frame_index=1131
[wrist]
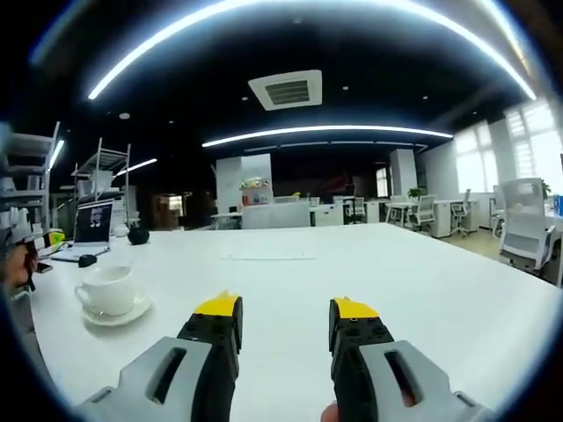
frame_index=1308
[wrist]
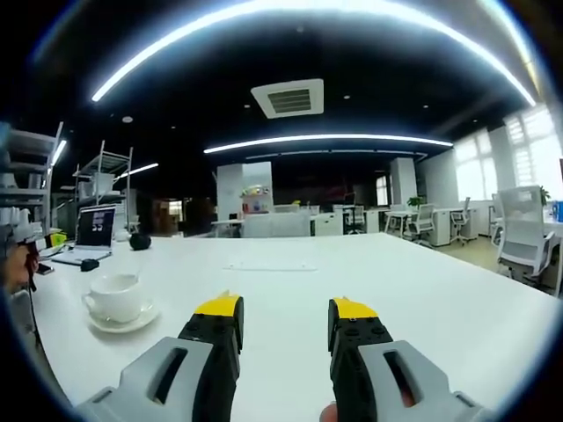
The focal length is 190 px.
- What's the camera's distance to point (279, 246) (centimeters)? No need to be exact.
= 87
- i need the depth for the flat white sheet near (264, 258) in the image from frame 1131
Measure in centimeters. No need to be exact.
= 54
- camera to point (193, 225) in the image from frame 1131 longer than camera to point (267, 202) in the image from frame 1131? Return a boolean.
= True
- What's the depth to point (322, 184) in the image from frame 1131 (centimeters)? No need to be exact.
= 507
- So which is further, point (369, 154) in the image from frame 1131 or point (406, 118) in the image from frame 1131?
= point (369, 154) in the image from frame 1131
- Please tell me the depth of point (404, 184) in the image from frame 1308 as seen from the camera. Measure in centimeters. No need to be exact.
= 481
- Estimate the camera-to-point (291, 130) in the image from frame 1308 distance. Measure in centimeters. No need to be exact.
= 351
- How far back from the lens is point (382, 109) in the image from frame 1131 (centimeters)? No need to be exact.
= 269
